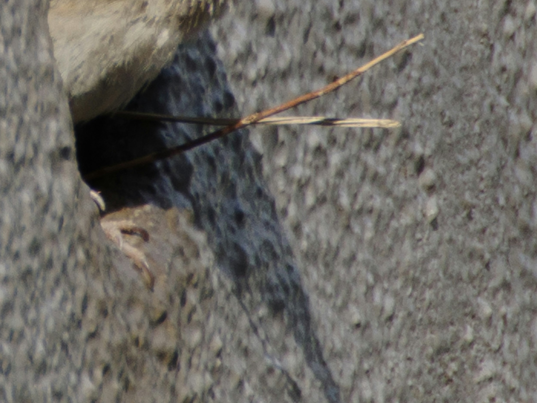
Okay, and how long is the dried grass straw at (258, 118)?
Roughly 5.3 centimetres.
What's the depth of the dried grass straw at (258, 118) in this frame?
Estimated at 30.8 centimetres.
